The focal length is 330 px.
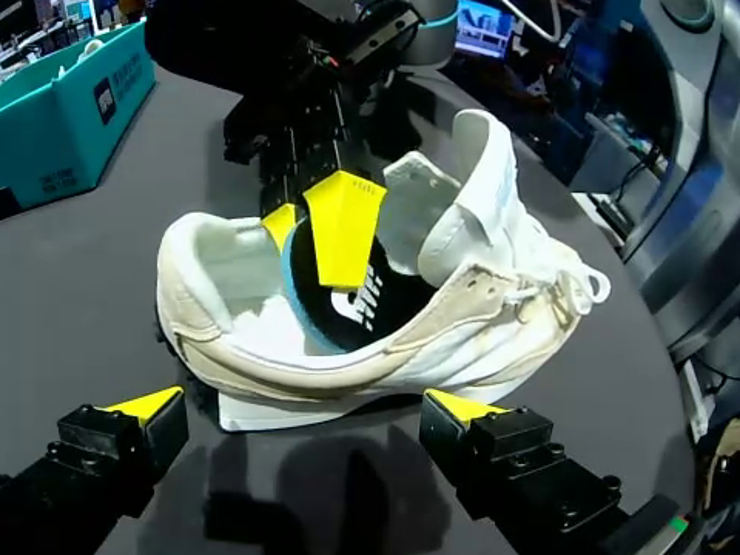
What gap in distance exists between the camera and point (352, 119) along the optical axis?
119mm

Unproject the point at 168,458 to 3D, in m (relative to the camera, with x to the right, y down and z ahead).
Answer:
(-0.064, 0.061, 0.080)

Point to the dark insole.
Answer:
(361, 302)

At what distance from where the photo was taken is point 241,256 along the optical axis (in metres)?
0.138

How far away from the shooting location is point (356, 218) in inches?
4.47

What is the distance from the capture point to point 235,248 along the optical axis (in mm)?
133

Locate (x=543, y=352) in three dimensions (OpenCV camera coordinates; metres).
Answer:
(0.112, 0.046, 0.183)

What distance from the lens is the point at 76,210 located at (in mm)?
238

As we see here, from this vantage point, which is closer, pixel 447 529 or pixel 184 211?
pixel 447 529

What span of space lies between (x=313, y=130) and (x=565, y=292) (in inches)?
6.69

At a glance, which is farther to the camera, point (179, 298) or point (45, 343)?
point (45, 343)

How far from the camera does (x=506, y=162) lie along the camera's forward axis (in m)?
0.101

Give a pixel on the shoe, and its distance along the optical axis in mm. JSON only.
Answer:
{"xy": [454, 343], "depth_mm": 129}

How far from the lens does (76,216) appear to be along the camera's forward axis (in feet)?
0.764

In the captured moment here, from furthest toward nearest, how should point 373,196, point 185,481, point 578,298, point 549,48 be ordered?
point 549,48 → point 578,298 → point 185,481 → point 373,196

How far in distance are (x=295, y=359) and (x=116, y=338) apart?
0.164m

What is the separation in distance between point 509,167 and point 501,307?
0.211 ft

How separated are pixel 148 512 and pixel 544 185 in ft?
1.714

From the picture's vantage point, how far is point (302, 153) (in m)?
0.126
